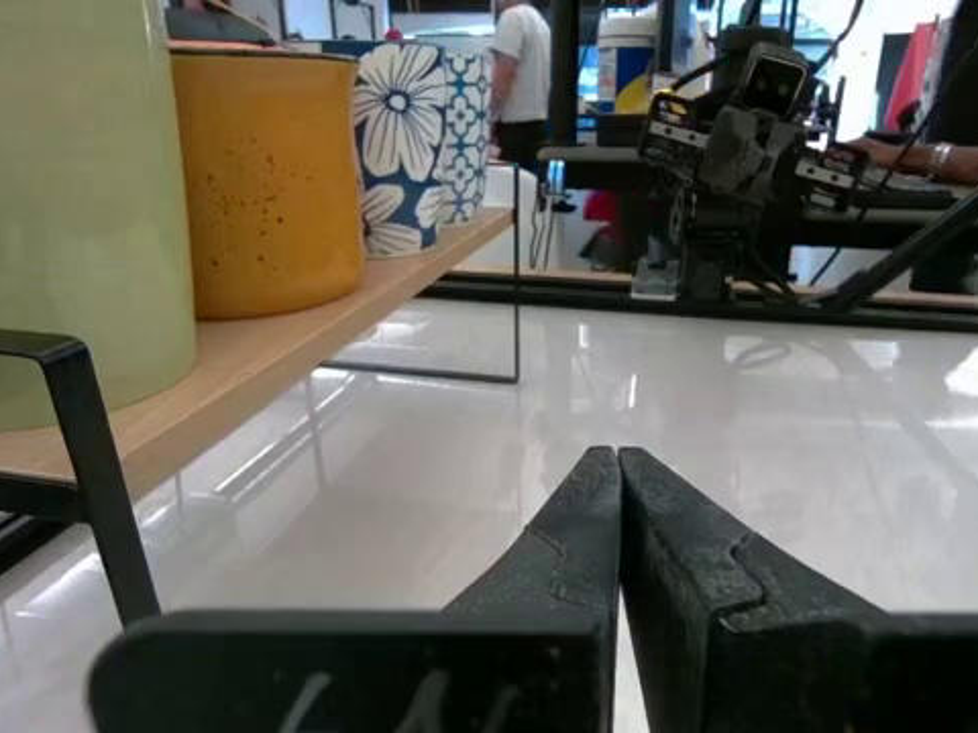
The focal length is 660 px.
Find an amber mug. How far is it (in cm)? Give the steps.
Pixel: (276, 231)
Edges: (263, 50), (273, 315)
Size in the image = √((273 - 263)² + (315 - 50)²) = 265 px
Real size ≈ 9.6 cm
Depth = focal length × real size / size in the image = 660 × 9.6 / 265 = 23.9 cm
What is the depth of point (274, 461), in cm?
45.7
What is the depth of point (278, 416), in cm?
51.8
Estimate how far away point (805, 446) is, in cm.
47.7
